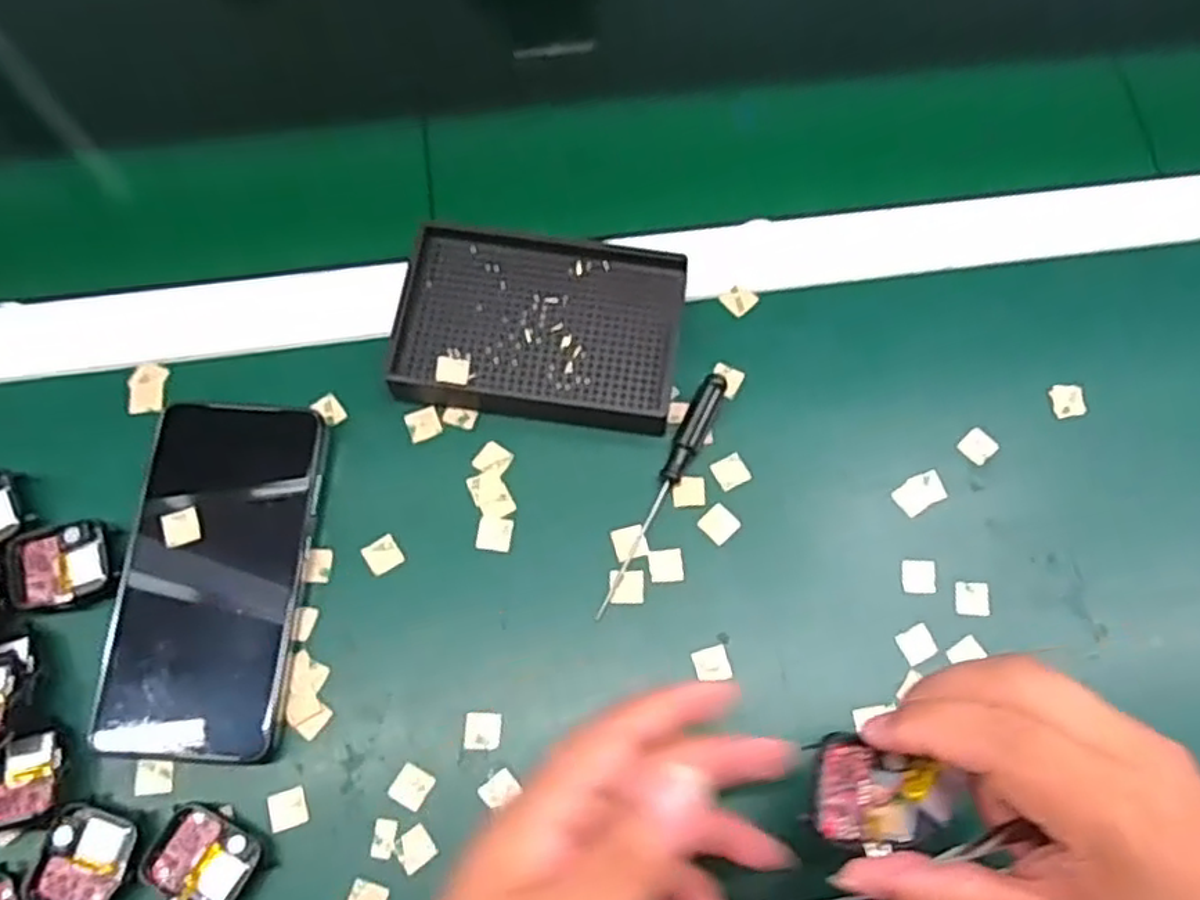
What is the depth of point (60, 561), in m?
0.375
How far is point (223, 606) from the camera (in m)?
0.371
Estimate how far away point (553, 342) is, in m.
0.406
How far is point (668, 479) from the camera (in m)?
0.392
